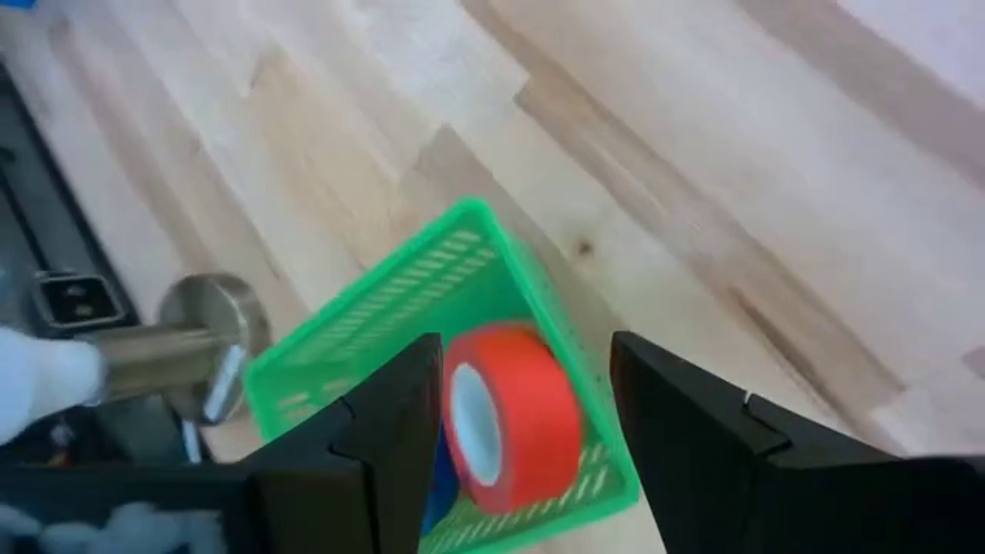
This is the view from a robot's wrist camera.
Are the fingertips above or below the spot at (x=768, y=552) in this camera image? above
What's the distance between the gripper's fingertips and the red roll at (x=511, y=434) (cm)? 6.5 cm
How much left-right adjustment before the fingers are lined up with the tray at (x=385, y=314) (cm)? 5.9 cm left
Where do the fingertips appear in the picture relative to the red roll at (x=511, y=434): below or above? above
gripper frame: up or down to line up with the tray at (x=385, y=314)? down
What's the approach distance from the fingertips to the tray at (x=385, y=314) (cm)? 11.1 cm
